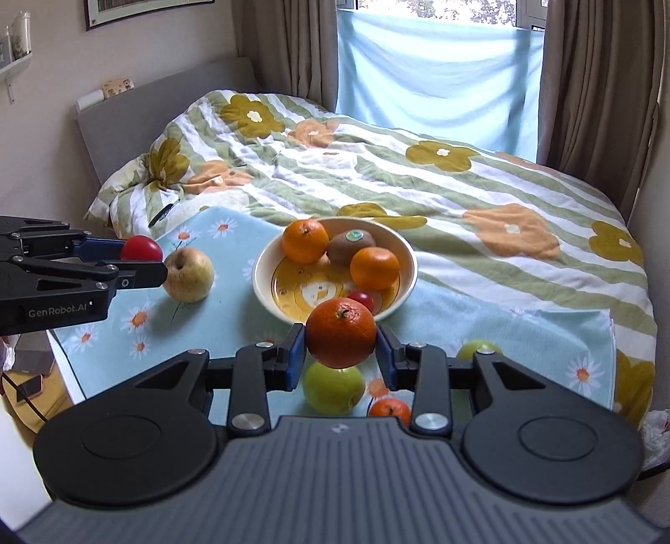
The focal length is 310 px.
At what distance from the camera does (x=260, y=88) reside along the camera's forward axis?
1.669 m

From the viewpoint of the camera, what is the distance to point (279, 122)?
1385mm

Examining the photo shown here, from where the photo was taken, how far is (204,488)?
1.47 inches

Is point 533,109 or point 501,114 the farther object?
point 501,114

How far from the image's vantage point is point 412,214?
0.836 meters

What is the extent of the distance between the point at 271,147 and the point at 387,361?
4.091 feet

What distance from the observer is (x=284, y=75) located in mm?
1532

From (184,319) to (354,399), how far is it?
24.6 centimetres

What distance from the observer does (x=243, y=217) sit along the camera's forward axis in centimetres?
53.1

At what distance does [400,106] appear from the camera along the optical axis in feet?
4.963

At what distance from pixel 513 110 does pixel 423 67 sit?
49.6cm

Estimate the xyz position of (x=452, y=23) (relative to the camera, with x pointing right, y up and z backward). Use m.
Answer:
(0.543, 1.126, -1.107)

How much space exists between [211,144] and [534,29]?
5.100ft

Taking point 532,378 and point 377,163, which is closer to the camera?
point 532,378

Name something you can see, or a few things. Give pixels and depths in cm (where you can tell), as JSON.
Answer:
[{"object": "bowl", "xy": [408, 268], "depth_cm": 37.2}, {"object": "green apple", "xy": [332, 389], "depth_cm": 24.6}, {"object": "kiwi", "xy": [350, 247], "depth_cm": 39.4}, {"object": "small orange", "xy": [390, 411]}, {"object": "yellowish apple", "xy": [188, 274], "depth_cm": 34.9}, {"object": "blue daisy cloth", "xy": [502, 330], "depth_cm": 32.4}]

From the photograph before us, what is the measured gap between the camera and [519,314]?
35.0 cm

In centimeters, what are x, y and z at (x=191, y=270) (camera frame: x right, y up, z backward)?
(-17.9, -1.4, -35.2)

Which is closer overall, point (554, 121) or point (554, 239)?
point (554, 239)
